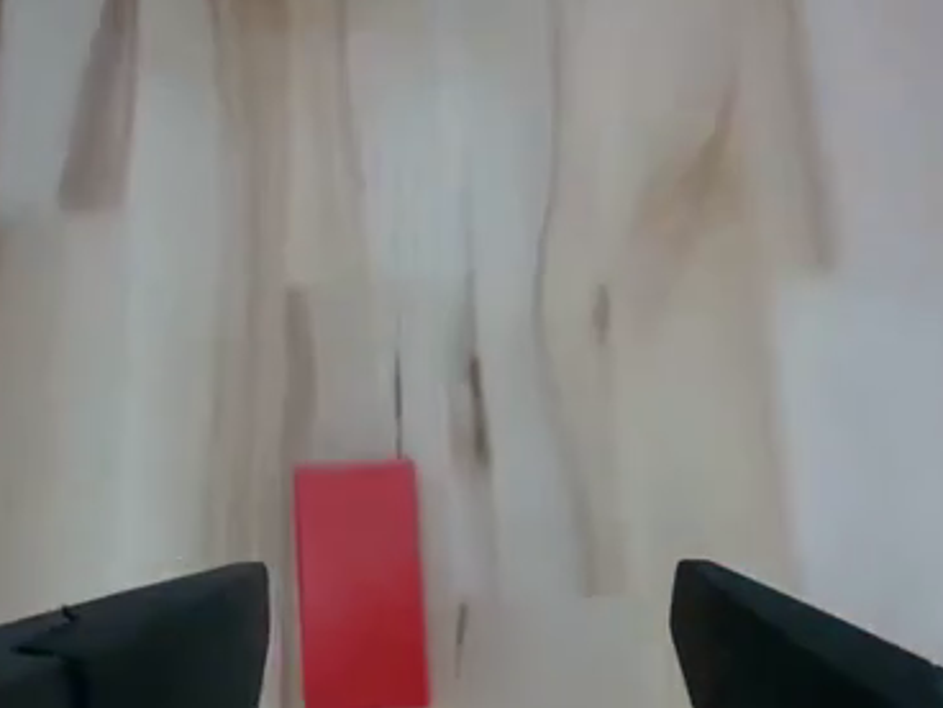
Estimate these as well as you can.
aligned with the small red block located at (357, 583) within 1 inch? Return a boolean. False
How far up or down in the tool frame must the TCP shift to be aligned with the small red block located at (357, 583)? 4.0 centimeters down
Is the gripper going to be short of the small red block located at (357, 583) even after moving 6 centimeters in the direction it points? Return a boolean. True
